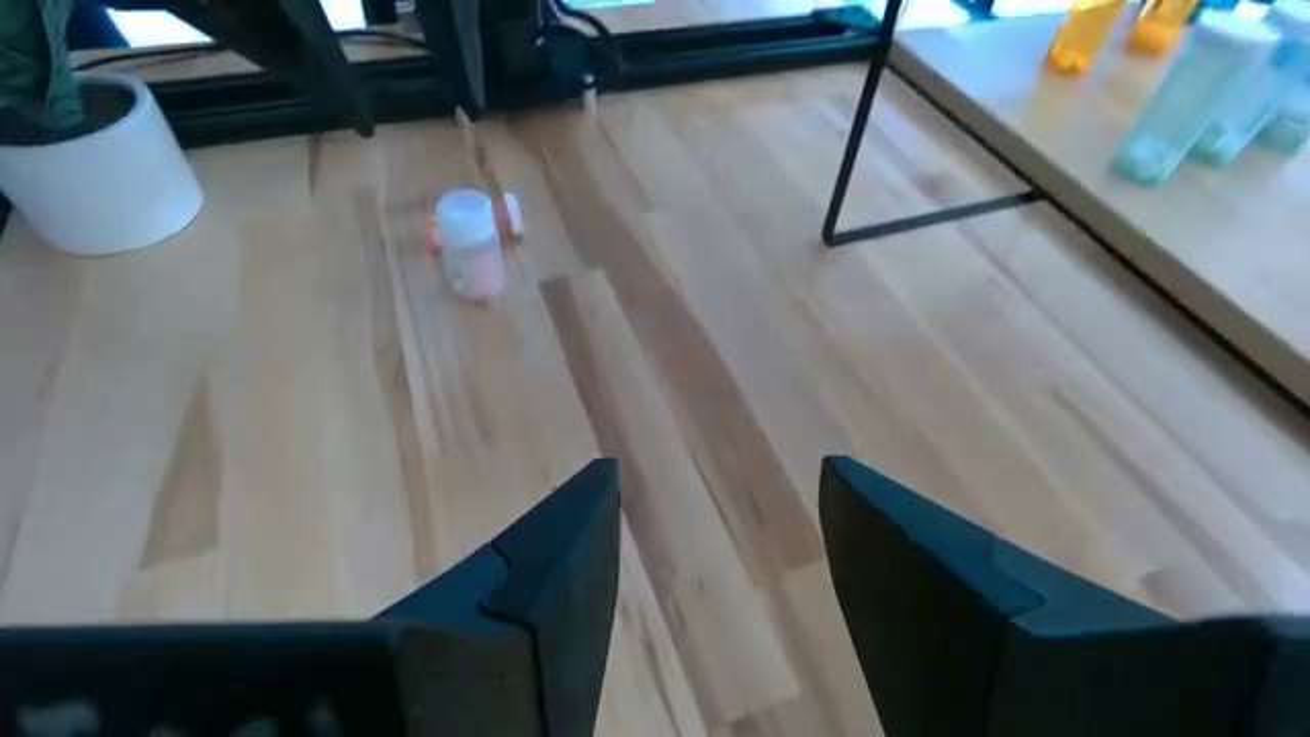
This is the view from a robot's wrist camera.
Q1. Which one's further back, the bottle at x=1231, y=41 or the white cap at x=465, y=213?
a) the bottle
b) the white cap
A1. b

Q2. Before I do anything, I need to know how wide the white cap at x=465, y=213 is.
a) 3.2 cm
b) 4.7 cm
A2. a

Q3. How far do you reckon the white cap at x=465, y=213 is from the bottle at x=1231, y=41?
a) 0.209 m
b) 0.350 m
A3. b

